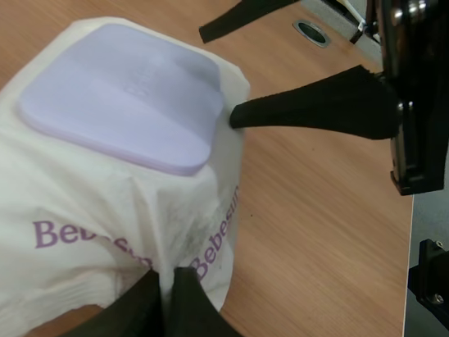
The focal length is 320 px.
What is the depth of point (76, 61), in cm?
13.4
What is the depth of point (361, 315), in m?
0.224
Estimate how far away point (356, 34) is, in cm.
57.5
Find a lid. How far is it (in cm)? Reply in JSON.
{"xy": [129, 94], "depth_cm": 13.5}
